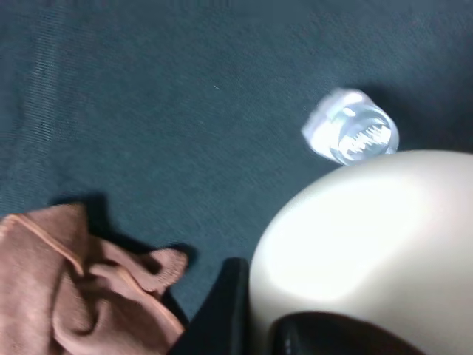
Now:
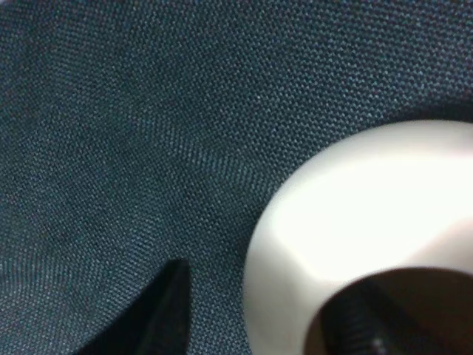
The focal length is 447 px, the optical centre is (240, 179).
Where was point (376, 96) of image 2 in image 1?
out of view
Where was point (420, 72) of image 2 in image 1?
out of view
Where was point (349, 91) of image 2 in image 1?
out of view
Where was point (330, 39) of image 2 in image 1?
out of view
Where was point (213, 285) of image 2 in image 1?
out of view
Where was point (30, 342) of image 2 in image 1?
out of view
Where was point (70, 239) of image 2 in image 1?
out of view
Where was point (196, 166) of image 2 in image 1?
out of view
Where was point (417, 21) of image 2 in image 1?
out of view
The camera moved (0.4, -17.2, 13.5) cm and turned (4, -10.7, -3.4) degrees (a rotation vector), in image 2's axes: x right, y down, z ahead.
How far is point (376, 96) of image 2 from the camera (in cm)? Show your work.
In image 1: out of view, so can't triangulate
Estimated depth ≈ 13.8 cm
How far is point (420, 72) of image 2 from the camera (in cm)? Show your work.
In image 1: out of view, so can't triangulate
Estimated depth ≈ 13.5 cm
